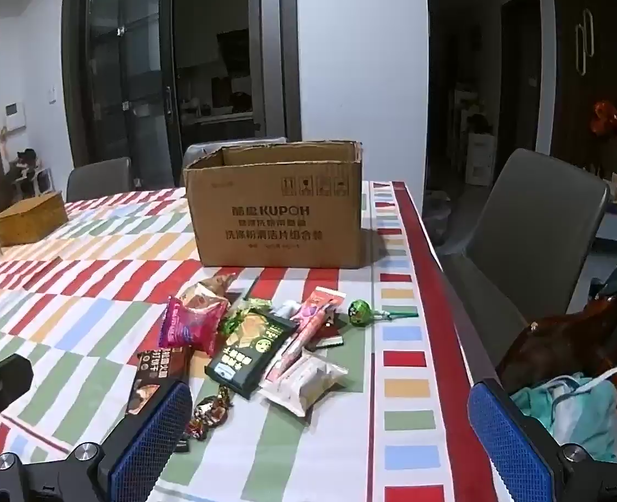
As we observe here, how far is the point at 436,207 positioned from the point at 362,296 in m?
1.884

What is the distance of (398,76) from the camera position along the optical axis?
53.63 inches

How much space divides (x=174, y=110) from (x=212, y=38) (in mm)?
2302

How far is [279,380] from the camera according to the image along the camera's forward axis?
264mm

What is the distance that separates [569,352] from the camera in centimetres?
40.5

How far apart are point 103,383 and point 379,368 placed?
0.922ft

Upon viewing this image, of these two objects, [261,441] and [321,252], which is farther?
[321,252]

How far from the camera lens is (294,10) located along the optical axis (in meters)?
1.280

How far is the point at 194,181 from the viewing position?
0.422m

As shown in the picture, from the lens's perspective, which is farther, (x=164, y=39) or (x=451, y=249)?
(x=451, y=249)

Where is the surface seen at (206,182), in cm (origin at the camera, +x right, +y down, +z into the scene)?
(-13.3, -9.0, 42.1)

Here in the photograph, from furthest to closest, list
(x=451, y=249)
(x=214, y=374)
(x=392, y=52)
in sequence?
(x=451, y=249) → (x=392, y=52) → (x=214, y=374)

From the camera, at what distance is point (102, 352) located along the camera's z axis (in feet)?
1.062

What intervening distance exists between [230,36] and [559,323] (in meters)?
4.008

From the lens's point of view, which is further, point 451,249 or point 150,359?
point 451,249

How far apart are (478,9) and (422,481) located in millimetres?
4313

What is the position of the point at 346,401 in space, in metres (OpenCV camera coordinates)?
(0.031, 0.126, 0.262)

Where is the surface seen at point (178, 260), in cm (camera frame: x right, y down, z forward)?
(-21.0, 1.3, 51.8)

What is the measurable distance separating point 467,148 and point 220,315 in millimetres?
3600

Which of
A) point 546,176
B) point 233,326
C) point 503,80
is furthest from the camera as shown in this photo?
point 503,80

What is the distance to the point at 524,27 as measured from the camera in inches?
81.53

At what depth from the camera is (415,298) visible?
386 mm

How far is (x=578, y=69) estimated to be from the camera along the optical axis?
155.4 cm
